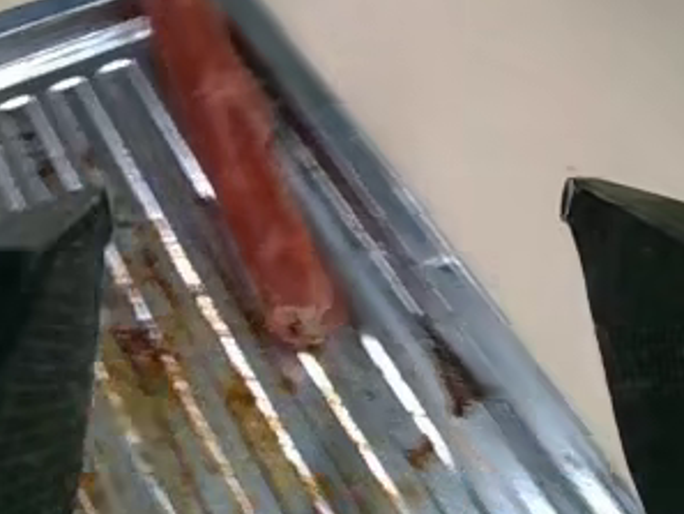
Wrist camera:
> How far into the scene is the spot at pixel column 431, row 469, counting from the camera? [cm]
Approx. 16.0 centimeters.
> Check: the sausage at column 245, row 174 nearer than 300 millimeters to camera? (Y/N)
Y.
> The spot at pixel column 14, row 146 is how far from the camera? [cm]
Approx. 18.1 centimeters.
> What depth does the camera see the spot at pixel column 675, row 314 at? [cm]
Approx. 7.8 centimeters.
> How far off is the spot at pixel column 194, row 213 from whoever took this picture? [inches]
Approx. 7.0 inches.
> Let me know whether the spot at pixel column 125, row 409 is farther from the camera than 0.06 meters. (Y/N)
Y.
